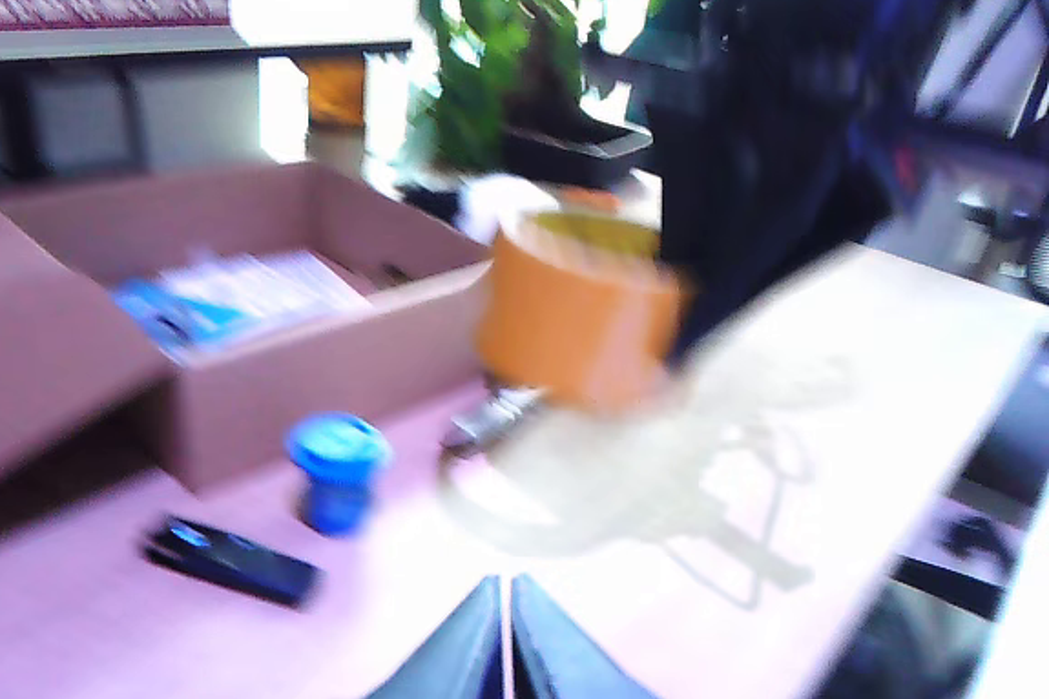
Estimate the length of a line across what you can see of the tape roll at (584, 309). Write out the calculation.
Physical size: about 6.4 cm
Opposite edges: (492, 268), (676, 331)
Size in the image = sqrt((676 - 492)^2 + (331 - 268)^2) = 194 px
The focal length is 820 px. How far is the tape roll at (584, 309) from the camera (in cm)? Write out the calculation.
Distance = focal length * physical size / size in the image = 820 * 6.4 / 194 = 27.1 cm
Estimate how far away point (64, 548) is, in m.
0.321
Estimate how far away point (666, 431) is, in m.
0.453
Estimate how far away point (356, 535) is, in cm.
35.0
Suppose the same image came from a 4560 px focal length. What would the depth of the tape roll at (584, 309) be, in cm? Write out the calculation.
Distance = focal length * physical size / size in the image = 4560 * 6.4 / 194 = 150.4 cm
